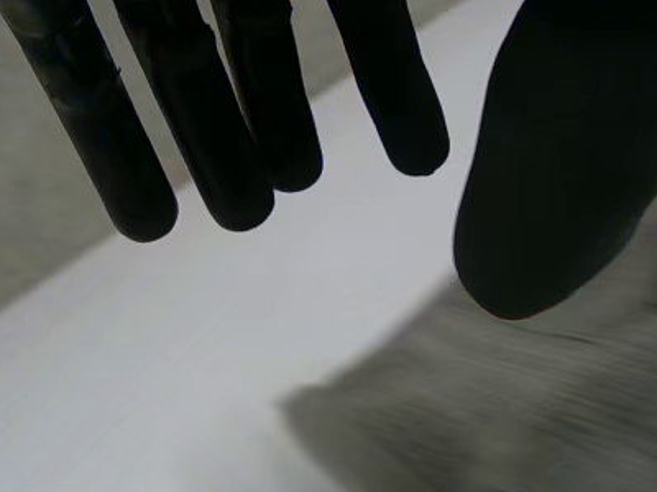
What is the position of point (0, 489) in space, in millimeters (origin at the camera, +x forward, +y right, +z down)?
(412, -209, 156)

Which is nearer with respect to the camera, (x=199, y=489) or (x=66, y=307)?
(x=199, y=489)

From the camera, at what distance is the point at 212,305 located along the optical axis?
1.623ft

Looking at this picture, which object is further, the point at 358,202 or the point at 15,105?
the point at 15,105

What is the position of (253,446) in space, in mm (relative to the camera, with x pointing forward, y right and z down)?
(362, -42, 113)

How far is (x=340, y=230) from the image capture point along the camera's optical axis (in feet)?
1.643

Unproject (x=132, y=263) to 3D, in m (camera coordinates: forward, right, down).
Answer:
(0.634, -0.191, 0.017)

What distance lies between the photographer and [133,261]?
2.086 feet

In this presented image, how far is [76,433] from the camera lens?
1.422ft

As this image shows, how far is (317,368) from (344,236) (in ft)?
0.434

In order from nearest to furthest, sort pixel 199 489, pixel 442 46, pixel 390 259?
pixel 199 489 → pixel 390 259 → pixel 442 46

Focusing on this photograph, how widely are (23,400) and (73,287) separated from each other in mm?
174

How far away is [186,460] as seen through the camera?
0.373m

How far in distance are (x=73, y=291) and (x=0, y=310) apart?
0.405 feet

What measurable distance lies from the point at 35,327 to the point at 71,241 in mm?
144

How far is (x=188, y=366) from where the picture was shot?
444 millimetres

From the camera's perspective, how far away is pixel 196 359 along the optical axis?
44.6 cm

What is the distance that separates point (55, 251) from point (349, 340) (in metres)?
0.454

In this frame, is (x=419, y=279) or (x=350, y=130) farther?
(x=350, y=130)

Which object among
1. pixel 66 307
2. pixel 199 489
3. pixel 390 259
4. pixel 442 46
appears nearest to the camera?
pixel 199 489

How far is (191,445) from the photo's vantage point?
0.381 m

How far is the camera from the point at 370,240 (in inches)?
18.57

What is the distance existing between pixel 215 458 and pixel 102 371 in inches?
6.33
